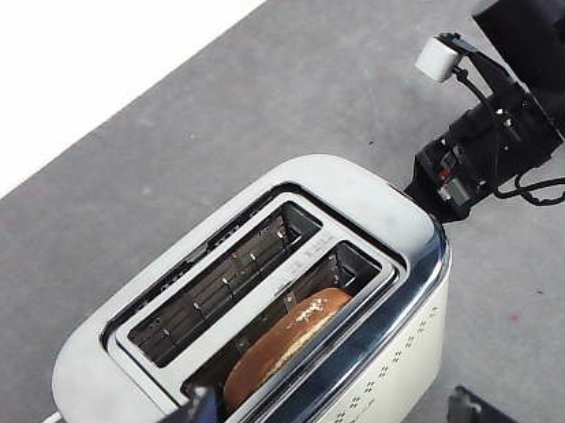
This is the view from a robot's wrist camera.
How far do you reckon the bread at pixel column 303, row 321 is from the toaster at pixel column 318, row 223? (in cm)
7.9 cm.
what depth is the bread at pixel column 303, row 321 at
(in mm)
370 mm.
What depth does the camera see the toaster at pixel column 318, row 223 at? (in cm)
41.6 cm.
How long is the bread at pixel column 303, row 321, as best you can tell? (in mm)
95 mm.
